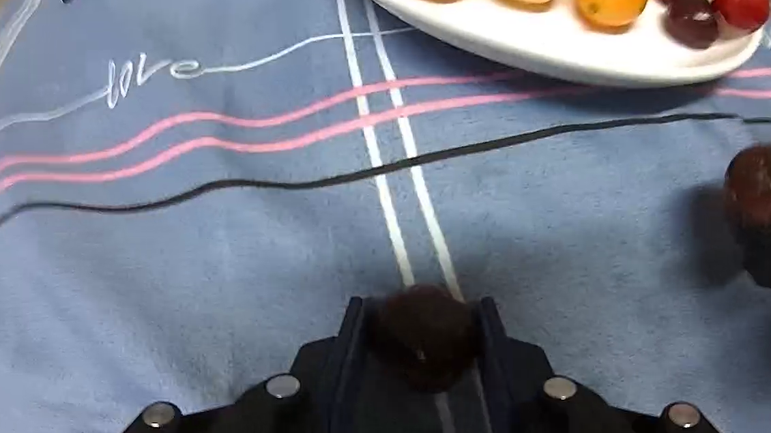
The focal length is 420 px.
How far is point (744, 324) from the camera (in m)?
0.121
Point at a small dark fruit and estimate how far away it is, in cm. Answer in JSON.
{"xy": [423, 346], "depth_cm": 10.5}
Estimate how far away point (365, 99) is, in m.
0.160
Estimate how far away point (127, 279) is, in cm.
12.9
